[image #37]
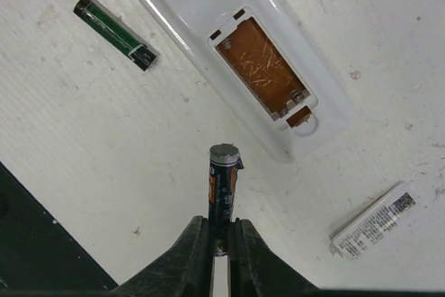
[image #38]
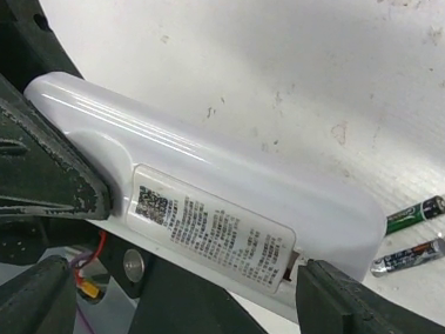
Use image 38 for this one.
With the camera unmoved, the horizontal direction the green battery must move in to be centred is left.
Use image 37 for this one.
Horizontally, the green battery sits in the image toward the left.
